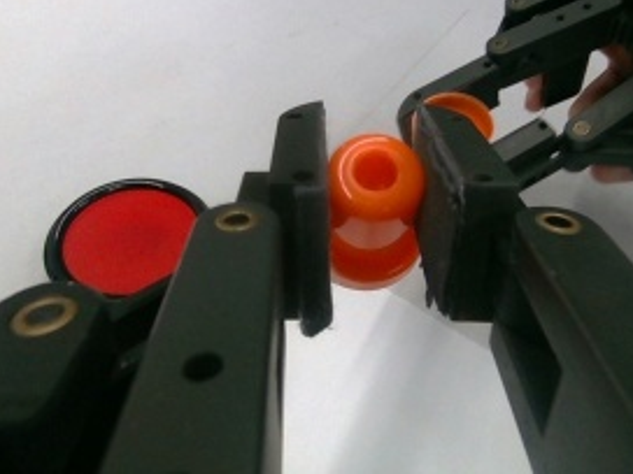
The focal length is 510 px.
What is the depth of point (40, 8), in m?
0.333
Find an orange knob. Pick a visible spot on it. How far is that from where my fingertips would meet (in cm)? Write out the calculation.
Where the fingertips would meet: pixel (357, 173), depth: about 10.8 cm
Orange knob: pixel (373, 166), depth: about 10.4 cm
Ahead = object depth - fingertip depth = 10.4 - 10.8 = -0.4 cm
Right of the fingertips: about 0.3 cm
Down from the fingertips: about -0.1 cm
Straight-line distance = sqrt(ahead^2 + right^2 + down^2) = sqrt((-0.4)^2 + 0.3^2 + (-0.1)^2) = 0.5 cm
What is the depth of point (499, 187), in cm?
7.9
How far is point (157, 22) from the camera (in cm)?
34.4
